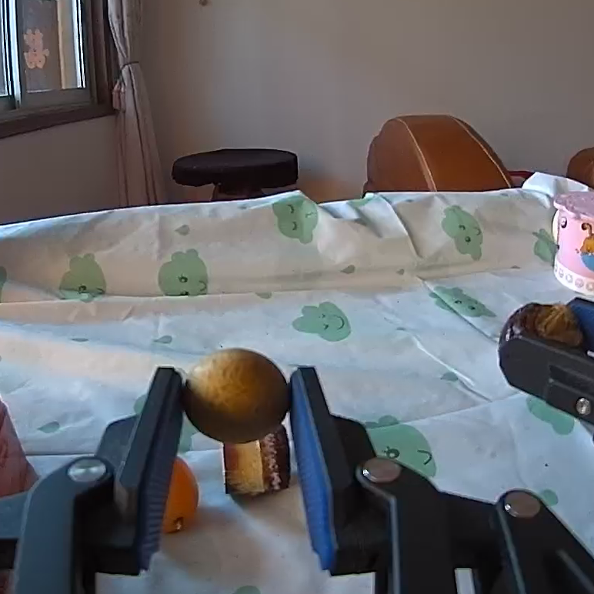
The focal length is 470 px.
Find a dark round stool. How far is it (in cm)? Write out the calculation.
Pixel: (237, 171)
Opposite edges: (172, 177), (297, 169)
Size in the image = sqrt((297 - 172)^2 + (177 - 169)^2) = 125 px
Actual size: about 56.8 cm
Depth = focal length * actual size / size in the image = 470 * 56.8 / 125 = 213.6 cm
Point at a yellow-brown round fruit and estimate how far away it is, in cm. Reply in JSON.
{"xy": [237, 397], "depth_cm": 10.8}
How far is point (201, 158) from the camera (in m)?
2.26
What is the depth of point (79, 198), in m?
2.04
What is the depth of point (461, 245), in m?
0.43
